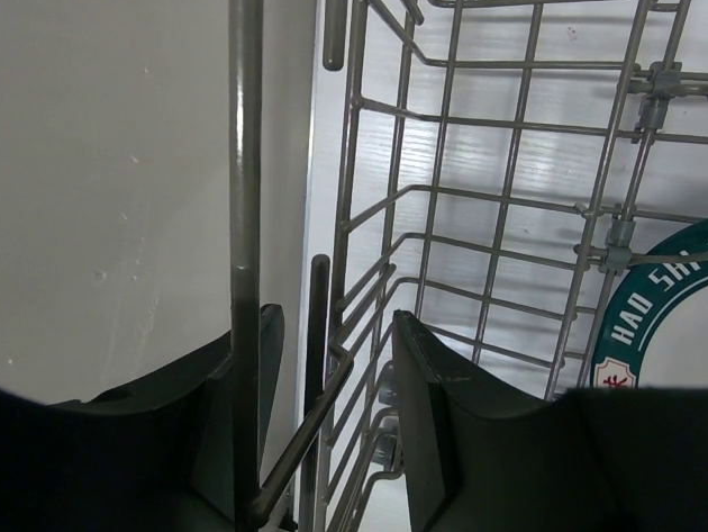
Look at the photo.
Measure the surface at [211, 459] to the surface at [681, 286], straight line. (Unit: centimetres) 24.2
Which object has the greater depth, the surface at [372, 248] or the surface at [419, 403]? surface at [372, 248]
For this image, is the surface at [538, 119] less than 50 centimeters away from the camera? Yes.
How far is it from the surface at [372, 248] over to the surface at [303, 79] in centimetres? 12.0
